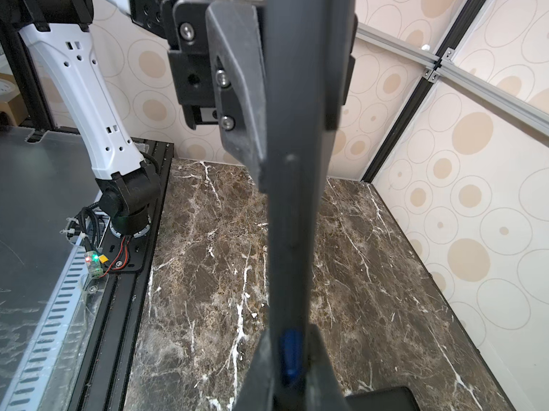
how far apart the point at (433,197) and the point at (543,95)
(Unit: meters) It comes to 0.321m.
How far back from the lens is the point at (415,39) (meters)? I'd say 0.654m.
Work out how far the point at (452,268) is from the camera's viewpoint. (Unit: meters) It's roughly 0.643m from the lens.
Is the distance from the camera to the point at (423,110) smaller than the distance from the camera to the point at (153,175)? no
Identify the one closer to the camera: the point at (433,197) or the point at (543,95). I'd say the point at (543,95).
